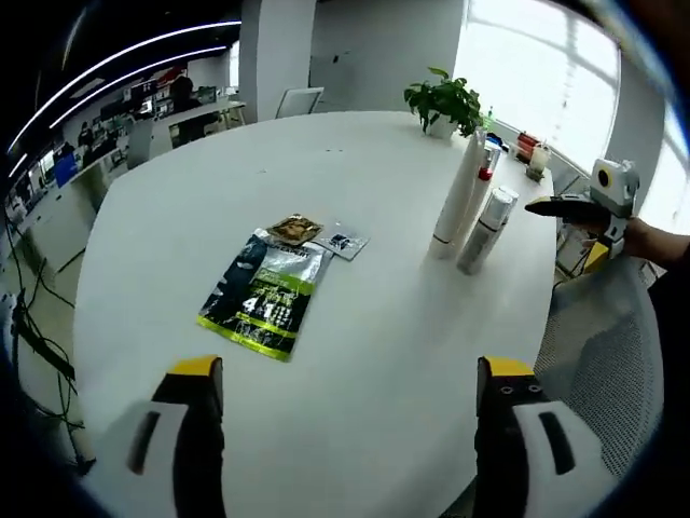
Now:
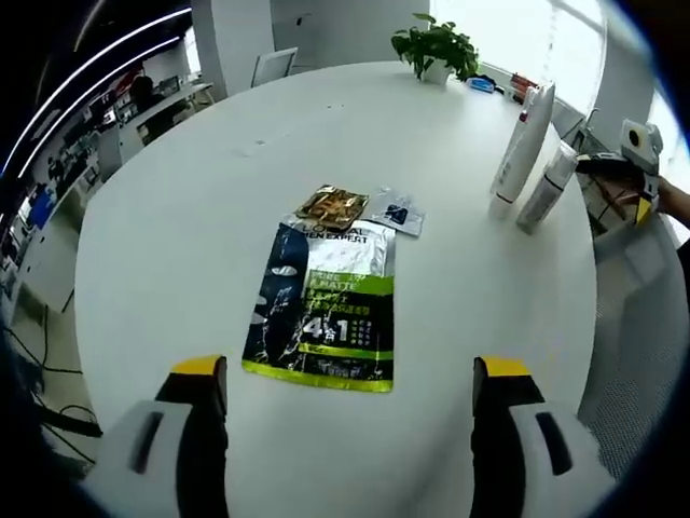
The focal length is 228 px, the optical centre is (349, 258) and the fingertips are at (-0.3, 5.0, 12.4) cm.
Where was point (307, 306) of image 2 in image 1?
[250, 290]
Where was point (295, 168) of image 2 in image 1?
[280, 197]
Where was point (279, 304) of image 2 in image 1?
[234, 285]
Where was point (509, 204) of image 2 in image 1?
[445, 244]
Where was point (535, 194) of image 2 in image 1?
[471, 236]
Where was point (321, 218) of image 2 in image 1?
[282, 236]
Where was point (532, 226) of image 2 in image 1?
[469, 266]
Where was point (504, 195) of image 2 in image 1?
[439, 236]
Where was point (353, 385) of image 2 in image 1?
[262, 350]
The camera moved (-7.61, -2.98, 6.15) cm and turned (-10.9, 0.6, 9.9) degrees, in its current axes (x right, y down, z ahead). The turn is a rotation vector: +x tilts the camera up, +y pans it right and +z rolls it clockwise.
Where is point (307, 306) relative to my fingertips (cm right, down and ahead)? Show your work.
In image 1: (250, 290)
Lens distortion: too large to triangulate
Estimated depth ~ 18.2 cm
Right of the camera ~ -3.5 cm
Down from the camera ~ 4.0 cm
From the fingertips = (right, down, depth) - fingertips = (-3.5, 4.0, 18.2) - (-0.3, 5.0, 12.4) = (-3.2, -1.0, 5.8) cm
Would the fingertips close on that exact spot? no
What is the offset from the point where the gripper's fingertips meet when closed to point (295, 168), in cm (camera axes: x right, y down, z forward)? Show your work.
In image 1: (280, 197)
Lens distortion: too large to triangulate
Estimated depth ~ 29.8 cm
Right of the camera ~ -7.6 cm
Down from the camera ~ -12.5 cm
From the fingertips = (right, down, depth) - fingertips = (-7.6, -12.5, 29.8) - (-0.3, 5.0, 12.4) = (-7.3, -17.5, 17.4) cm
Would the fingertips close on that exact spot? no
